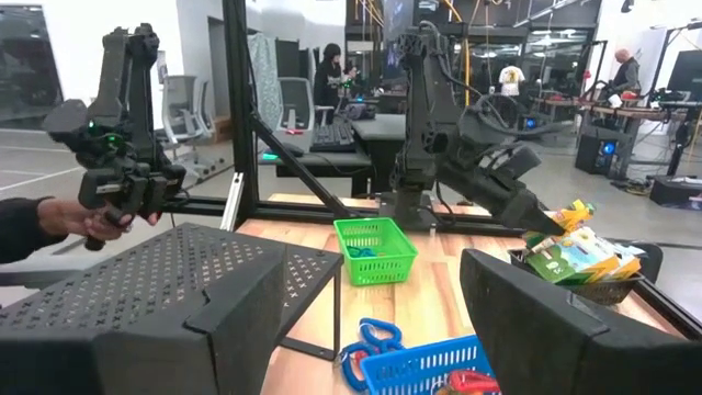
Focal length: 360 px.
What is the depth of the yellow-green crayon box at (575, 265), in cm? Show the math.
Physical size ≈ 7.1 cm
Endpoints: (561, 239), (585, 282)
Size in pixels = √((585 − 561)² + (282 − 239)²) = 49 px
Distance = focal length × physical size / size in pixels = 360 × 7.1 / 49 = 52.2 cm
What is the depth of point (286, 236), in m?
0.728
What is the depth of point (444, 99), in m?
0.612
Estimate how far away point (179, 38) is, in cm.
423.7
